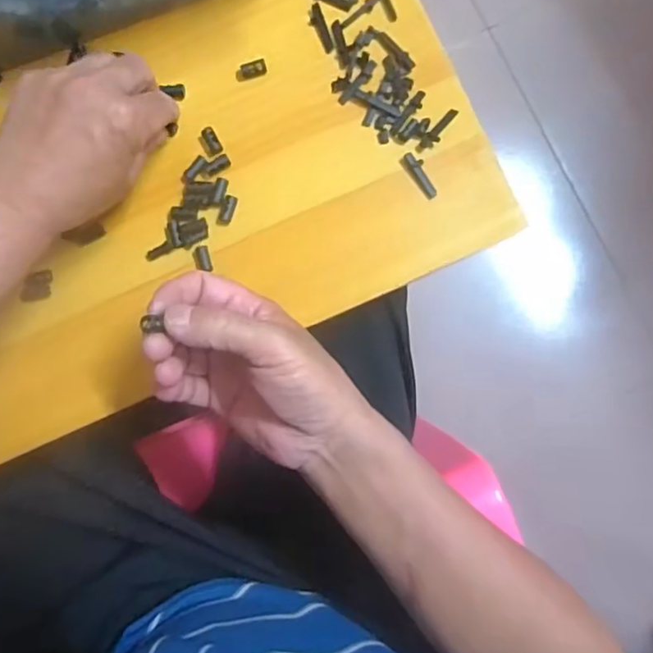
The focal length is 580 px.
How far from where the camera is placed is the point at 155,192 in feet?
1.348

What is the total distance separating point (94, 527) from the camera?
1.549 ft

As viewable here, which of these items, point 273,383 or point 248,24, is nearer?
point 273,383

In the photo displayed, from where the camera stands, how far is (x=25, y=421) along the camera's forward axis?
1.300ft

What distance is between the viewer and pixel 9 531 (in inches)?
18.64

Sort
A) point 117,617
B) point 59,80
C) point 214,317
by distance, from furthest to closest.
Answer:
point 117,617, point 59,80, point 214,317

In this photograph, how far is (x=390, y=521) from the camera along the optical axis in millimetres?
330

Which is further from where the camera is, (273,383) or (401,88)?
(401,88)

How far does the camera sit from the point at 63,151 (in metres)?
0.320

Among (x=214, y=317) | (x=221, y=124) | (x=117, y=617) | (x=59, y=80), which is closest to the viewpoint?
(x=214, y=317)

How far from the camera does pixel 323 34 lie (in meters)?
0.416

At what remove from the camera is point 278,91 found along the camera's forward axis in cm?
41.6

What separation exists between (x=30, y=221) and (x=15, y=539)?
0.295 m

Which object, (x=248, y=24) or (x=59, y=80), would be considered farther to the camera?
(x=248, y=24)

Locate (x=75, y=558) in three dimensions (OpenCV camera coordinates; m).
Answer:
(-0.205, 0.189, 0.470)

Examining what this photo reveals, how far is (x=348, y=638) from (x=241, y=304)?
8.93 inches

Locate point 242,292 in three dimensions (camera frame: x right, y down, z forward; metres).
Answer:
(-0.049, -0.020, 0.335)

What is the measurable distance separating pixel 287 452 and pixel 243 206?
18.1 centimetres

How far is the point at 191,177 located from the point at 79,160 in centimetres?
9.7

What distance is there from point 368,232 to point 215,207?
0.110 meters

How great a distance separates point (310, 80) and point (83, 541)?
1.320 feet

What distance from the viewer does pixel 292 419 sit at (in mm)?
308

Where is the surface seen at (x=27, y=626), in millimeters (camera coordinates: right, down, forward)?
(-238, 239, 458)
